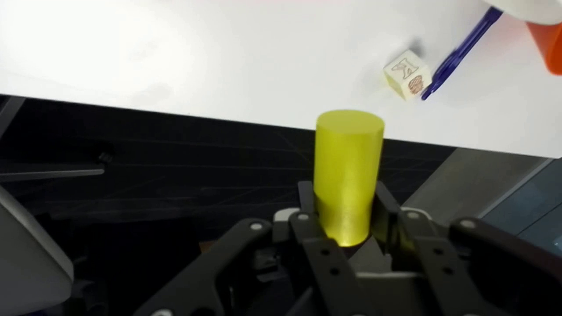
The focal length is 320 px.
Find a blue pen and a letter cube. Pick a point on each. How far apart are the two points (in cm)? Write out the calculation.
Blue pen: pixel (461, 51), depth ≈ 33.9 cm
Letter cube: pixel (408, 74), depth ≈ 31.0 cm
Difference across the image ≈ 7.5 cm
Depth difference = 33.9 − 31.0 = 2.9 cm
Total distance = √(difference across the image² + depth difference²) = √(7.5² + 2.9²) = 8.0 cm
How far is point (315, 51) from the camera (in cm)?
27.6
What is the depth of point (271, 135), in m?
1.543
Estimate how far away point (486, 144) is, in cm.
55.2
